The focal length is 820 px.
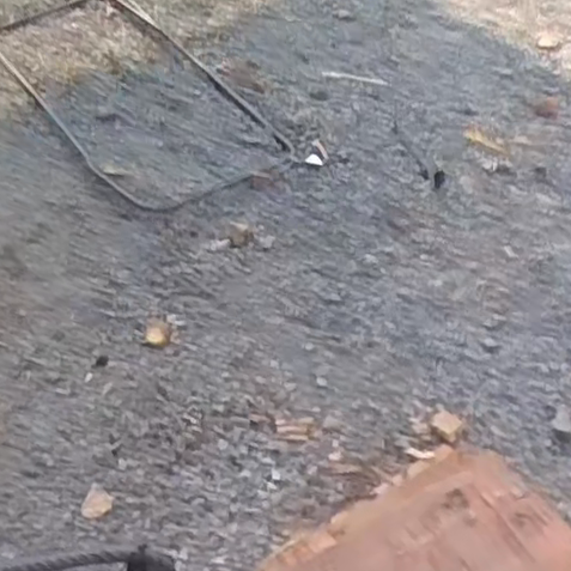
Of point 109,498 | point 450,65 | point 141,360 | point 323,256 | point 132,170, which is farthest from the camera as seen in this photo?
point 450,65

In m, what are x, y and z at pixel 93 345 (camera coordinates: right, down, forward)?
(-0.233, 0.073, 0.989)

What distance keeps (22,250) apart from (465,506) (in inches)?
26.21

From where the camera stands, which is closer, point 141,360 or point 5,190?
point 141,360

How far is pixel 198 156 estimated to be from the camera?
4.004 feet

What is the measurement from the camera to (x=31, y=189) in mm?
1183

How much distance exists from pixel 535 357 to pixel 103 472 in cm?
50.8

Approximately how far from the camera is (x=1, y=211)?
1.150m

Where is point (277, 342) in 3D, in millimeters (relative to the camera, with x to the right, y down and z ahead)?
(-10, 69, 980)

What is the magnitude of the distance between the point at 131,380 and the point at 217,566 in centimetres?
25.6

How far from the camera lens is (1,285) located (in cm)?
106.4

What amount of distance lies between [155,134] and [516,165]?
0.543 m

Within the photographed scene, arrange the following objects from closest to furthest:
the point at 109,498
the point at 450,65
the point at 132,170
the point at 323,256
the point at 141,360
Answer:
the point at 109,498 < the point at 141,360 < the point at 323,256 < the point at 132,170 < the point at 450,65

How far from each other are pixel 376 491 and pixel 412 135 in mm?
618

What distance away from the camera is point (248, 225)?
1.116m

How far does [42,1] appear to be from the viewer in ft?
4.941

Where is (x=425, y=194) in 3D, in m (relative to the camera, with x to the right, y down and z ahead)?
(0.199, -0.129, 1.169)

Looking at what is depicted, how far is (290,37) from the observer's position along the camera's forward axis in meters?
1.427

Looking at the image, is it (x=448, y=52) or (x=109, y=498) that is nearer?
(x=109, y=498)

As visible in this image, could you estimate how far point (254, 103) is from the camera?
1301 mm

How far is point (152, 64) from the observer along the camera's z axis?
4.484 feet

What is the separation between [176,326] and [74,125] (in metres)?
0.443

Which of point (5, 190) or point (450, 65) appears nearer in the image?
point (5, 190)
